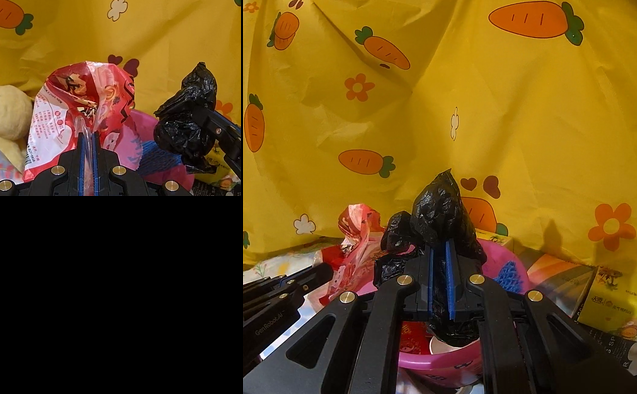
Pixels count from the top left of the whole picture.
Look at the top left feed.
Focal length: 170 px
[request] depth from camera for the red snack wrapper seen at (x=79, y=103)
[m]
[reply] 0.155 meters.
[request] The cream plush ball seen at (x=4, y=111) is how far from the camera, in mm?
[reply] 304 millimeters.
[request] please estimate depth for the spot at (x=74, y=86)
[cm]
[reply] 15.7 centimeters.
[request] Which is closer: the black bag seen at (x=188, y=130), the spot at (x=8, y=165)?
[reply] The black bag seen at (x=188, y=130).
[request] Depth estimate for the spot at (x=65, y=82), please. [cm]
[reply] 15.7 centimeters.
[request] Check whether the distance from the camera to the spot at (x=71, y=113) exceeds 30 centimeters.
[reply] No.
